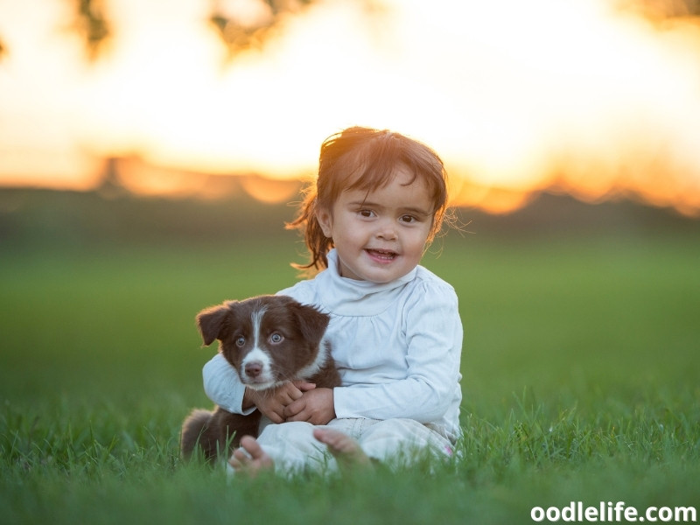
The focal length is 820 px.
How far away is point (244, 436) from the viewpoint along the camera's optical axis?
3.89 metres

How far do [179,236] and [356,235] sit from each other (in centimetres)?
2891

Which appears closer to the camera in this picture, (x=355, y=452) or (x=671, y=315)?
(x=355, y=452)

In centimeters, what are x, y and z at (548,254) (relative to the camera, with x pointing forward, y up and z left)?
(3584, 36, -862)

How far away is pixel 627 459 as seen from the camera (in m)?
3.79

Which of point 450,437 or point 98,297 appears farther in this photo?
point 98,297

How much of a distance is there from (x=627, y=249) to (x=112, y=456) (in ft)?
113

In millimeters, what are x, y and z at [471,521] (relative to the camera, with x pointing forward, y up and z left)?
(2893, -911, -425)

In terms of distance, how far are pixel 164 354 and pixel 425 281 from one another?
863 cm

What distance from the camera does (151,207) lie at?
28812 mm

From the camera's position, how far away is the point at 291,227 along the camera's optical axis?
5.32 metres

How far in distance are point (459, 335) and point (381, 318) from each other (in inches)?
17.0

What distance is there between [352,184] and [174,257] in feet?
99.2

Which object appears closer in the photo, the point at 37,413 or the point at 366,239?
the point at 366,239

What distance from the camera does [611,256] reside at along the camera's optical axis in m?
34.0

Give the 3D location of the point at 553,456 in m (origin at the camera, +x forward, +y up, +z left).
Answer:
(4.02, -0.95, -0.99)

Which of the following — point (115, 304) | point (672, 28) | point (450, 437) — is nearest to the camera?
point (450, 437)

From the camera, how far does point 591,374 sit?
850 centimetres

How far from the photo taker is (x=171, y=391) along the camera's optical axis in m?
7.93

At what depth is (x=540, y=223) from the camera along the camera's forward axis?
36.3 metres

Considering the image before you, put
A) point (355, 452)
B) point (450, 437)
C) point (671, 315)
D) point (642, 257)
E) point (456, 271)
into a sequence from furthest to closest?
point (642, 257)
point (456, 271)
point (671, 315)
point (450, 437)
point (355, 452)

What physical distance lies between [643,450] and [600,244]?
109ft

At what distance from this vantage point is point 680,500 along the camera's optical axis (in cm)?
316
